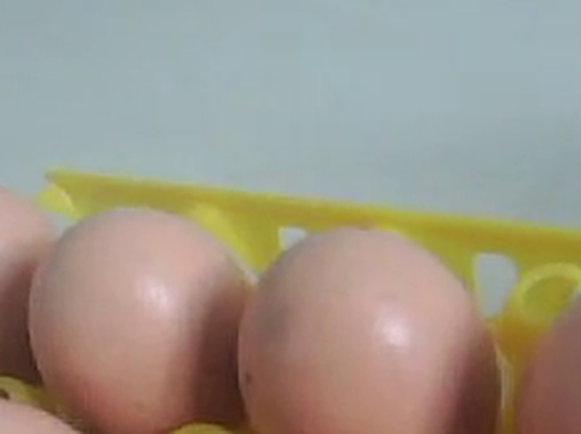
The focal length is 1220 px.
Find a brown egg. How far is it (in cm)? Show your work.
Location: (368, 365)
Edge pixels: (252, 426), (477, 310)
Size in the image = √((477 − 252)² + (426 − 310)²) = 253 px
Physical size ≈ 4.1 cm
Distance from the camera = focal length × physical size ÷ size in the image = 1220 × 4.1 ÷ 253 = 19.8 cm
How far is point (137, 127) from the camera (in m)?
0.362
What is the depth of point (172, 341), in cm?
20.8
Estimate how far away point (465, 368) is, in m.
0.191
